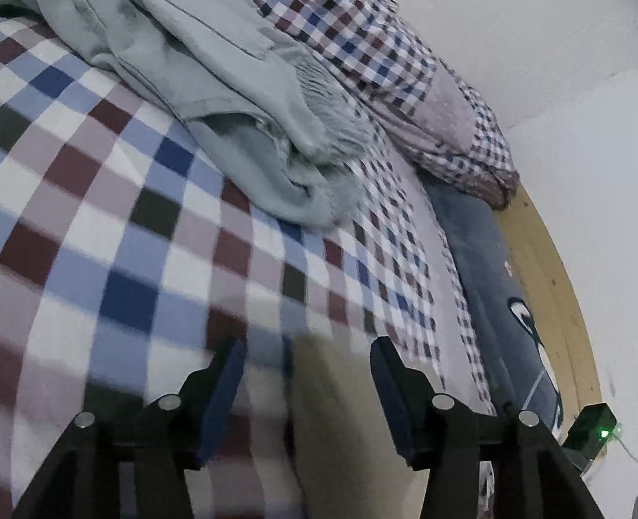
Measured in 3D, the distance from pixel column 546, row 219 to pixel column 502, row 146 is 429 millimetres.
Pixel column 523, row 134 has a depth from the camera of 1175 millimetres.
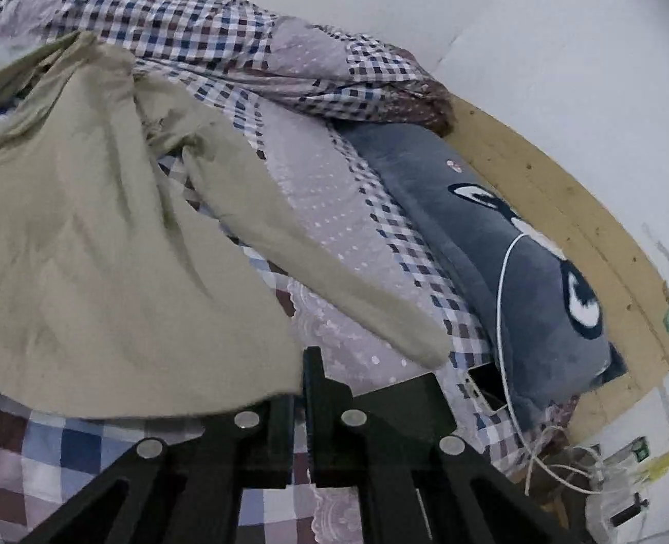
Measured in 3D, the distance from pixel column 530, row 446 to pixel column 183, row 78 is 998 millimetres.
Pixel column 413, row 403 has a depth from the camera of 292 millimetres.
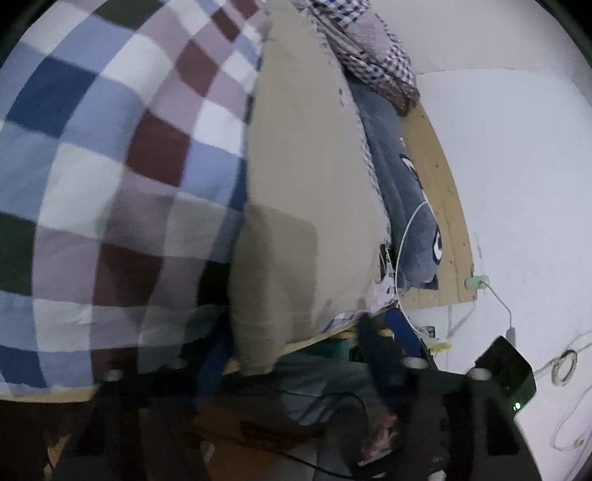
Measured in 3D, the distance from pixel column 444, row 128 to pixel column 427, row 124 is 125 millimetres.
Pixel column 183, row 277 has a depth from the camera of 90 millimetres.
